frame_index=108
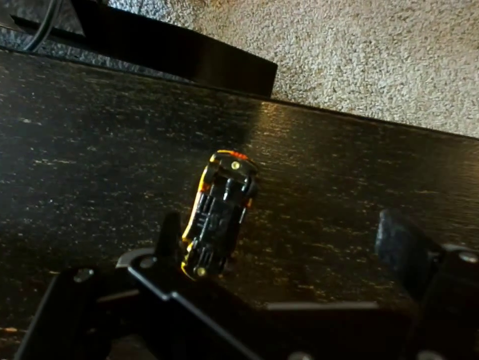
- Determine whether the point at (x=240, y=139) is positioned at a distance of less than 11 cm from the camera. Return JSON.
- {"result": false}
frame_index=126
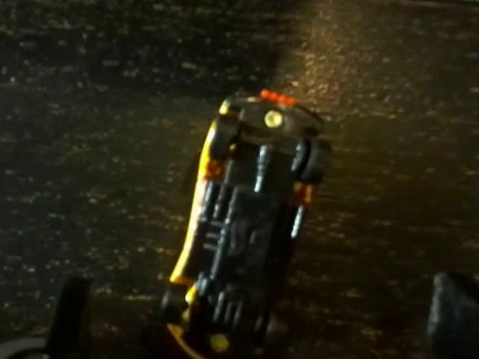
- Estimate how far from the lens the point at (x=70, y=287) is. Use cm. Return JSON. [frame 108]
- {"result_cm": 9.9}
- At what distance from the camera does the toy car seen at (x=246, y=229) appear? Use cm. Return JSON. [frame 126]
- {"result_cm": 16.3}
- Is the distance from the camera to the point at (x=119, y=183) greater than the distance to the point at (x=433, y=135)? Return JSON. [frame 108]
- {"result": false}
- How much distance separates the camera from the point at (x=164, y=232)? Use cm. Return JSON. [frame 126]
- {"result_cm": 17.6}
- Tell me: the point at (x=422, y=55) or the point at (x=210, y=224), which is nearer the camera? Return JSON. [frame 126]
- {"result": "point at (x=210, y=224)"}
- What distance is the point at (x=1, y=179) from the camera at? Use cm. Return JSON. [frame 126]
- {"result_cm": 17.0}
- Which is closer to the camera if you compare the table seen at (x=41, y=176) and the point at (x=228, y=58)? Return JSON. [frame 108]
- {"result": "table seen at (x=41, y=176)"}
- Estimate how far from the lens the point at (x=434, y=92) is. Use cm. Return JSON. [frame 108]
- {"result_cm": 73.5}
